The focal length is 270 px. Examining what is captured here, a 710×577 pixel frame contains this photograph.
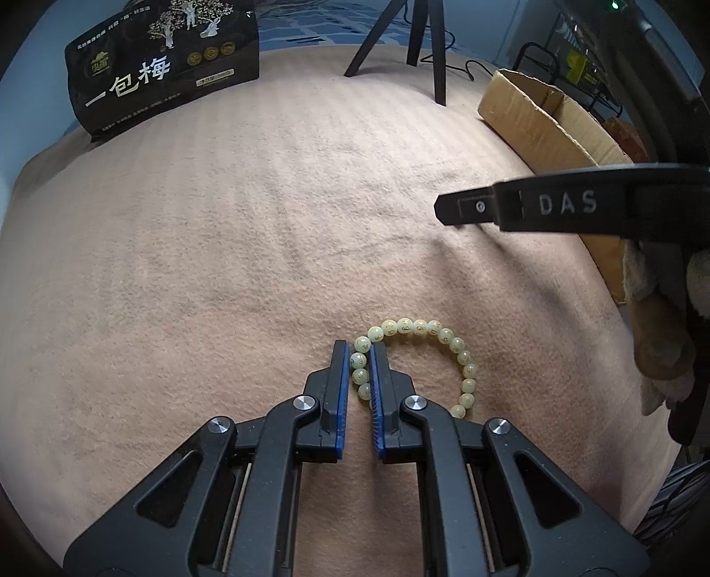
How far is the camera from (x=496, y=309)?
140 millimetres

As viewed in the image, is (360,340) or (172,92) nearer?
(360,340)

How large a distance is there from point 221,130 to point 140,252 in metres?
0.13

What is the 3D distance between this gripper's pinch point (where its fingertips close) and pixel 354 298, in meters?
0.03

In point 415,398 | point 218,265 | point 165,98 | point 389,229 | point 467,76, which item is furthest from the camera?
point 467,76

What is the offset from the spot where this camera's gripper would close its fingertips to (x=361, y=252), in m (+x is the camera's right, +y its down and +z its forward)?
(0.003, -0.050, 0.018)

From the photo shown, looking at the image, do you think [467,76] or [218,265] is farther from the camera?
[467,76]

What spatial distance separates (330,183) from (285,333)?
10.0 cm

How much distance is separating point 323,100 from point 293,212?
15.2 cm

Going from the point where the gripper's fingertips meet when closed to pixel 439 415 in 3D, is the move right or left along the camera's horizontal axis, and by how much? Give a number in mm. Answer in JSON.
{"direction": "right", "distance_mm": 24}

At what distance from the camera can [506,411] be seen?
115mm

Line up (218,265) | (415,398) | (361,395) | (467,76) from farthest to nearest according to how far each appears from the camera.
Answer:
1. (467,76)
2. (218,265)
3. (361,395)
4. (415,398)

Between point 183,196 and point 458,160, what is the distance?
21.1 cm

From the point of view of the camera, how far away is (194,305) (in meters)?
0.12

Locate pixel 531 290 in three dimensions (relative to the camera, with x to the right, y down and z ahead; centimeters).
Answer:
(11.2, 0.7, 14.9)

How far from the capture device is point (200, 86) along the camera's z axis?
0.704 ft

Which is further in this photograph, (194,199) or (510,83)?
(510,83)

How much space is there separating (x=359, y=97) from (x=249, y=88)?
0.13m

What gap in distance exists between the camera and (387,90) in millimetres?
249

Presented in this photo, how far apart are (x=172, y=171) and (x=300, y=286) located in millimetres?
149

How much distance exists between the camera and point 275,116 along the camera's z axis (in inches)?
8.06

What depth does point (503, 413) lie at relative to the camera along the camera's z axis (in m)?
0.11

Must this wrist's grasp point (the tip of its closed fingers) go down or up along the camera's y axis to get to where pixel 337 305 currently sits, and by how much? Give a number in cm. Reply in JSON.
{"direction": "up", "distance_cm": 2.2}

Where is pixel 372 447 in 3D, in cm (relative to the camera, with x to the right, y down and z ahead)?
(0.7, 7.4, 10.4)

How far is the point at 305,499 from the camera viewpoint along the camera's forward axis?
9.0 centimetres

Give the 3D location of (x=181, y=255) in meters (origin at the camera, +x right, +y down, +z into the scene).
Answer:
(-0.102, -0.014, 0.136)

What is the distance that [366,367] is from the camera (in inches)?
4.70
